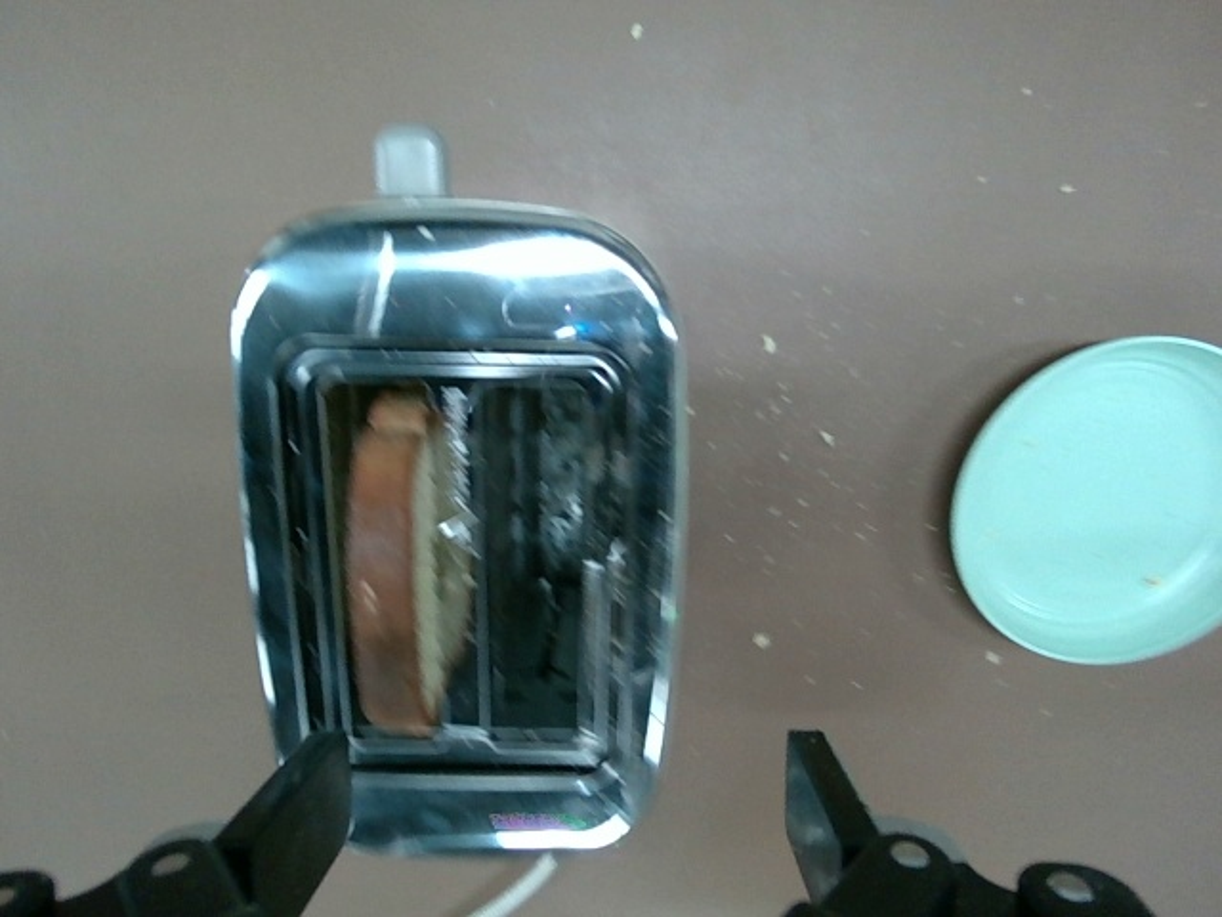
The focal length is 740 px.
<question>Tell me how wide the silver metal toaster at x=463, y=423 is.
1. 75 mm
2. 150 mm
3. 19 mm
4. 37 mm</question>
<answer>2. 150 mm</answer>
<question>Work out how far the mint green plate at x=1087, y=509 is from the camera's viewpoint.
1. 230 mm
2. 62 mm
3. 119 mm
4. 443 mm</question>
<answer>4. 443 mm</answer>
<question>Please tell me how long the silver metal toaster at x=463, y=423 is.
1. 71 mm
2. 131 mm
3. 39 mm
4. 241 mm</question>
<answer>4. 241 mm</answer>
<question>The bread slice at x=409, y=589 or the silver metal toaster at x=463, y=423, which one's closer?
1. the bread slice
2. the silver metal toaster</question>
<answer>1. the bread slice</answer>
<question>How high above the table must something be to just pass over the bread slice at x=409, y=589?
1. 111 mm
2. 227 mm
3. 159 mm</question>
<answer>2. 227 mm</answer>
